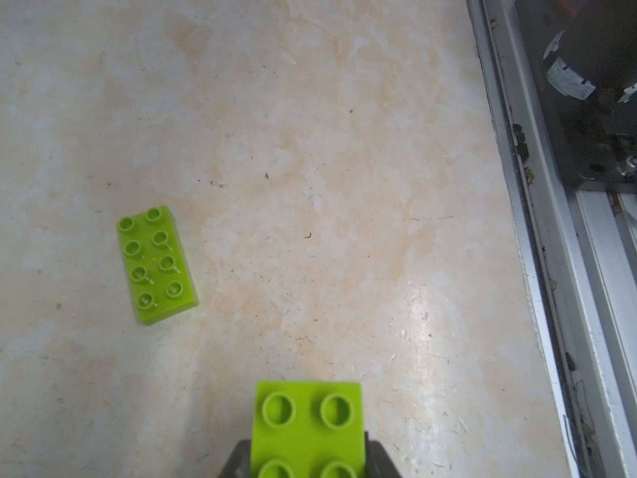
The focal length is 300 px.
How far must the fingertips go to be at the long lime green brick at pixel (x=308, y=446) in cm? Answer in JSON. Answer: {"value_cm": 1.8}
